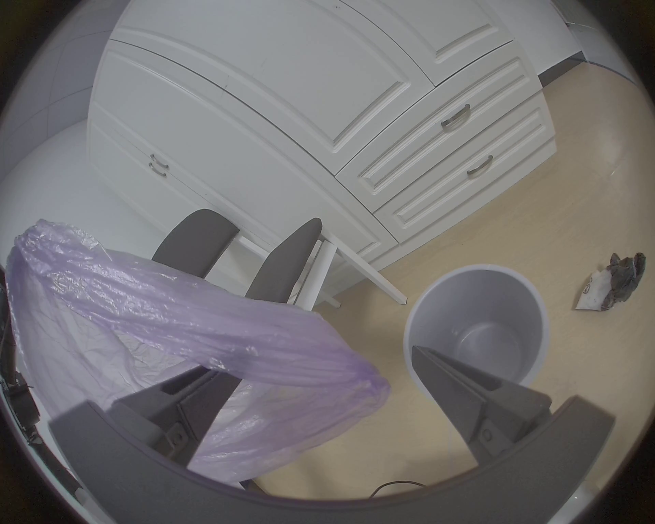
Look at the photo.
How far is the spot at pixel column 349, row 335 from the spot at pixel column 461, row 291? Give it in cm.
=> 52.4 cm
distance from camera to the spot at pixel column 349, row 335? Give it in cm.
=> 72.0 cm
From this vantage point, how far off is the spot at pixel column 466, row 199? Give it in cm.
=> 51.2 cm
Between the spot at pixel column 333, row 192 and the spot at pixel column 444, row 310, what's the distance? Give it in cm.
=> 46.2 cm
